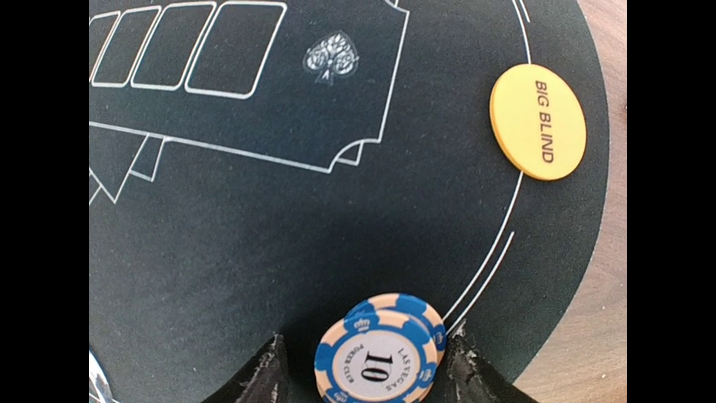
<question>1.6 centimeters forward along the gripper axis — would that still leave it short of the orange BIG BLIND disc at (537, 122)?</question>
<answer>yes</answer>
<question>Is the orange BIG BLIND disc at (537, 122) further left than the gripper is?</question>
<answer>no</answer>
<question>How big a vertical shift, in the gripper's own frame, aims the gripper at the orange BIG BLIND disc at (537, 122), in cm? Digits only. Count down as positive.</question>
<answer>-7.7</answer>
